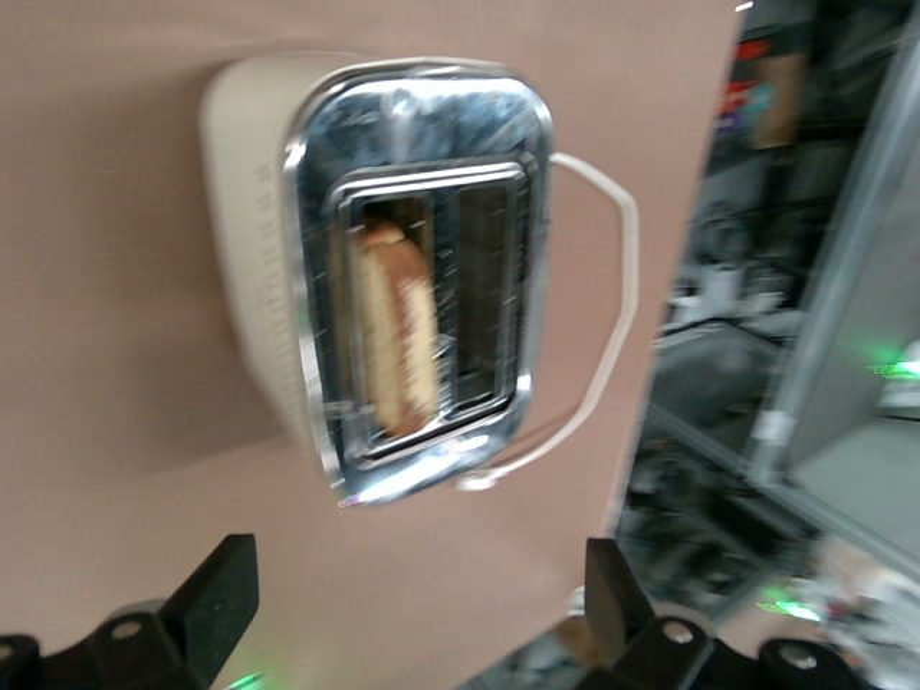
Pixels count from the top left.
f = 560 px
Prompt: In the wrist camera image, what side-to-side and up-down translation aligns the tool tip with the bread at (x=398, y=329)?
Response: Left by 0.019 m and up by 0.056 m

Prompt: displacement to the toaster at (x=408, y=266), fingertip origin, gripper axes
Response: Left by 0.013 m, up by 0.085 m and forward by 0.103 m

Prompt: How far in front of the tool tip does the bread at (x=398, y=329) sit along the tool axis, ignoring sideways offset?
Response: 0.106 m

